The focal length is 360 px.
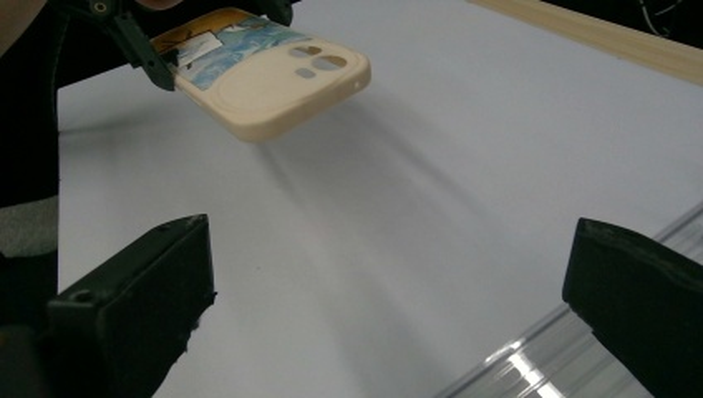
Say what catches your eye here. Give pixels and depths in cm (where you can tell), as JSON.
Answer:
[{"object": "phone case", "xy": [274, 70], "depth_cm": 18.6}, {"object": "clear tray", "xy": [539, 365]}]

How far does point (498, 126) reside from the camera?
0.962 ft

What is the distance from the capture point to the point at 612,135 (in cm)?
26.6

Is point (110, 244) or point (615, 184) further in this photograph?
point (110, 244)

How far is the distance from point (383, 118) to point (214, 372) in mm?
236

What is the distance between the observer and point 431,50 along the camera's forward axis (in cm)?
38.3

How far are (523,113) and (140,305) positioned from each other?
0.309 metres

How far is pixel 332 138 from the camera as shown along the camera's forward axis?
0.321 m

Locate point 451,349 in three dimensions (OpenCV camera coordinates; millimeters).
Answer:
(54, 81, 193)

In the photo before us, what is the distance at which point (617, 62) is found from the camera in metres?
0.318

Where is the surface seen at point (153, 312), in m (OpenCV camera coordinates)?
(-0.036, 0.021, 0.065)

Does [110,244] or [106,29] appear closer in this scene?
[106,29]

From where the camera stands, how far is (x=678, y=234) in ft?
0.690

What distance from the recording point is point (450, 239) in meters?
0.235

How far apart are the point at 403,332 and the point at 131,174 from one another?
0.294 meters

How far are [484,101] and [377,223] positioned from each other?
0.506ft

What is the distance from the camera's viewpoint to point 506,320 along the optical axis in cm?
19.7

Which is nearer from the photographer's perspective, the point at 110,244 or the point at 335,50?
the point at 335,50
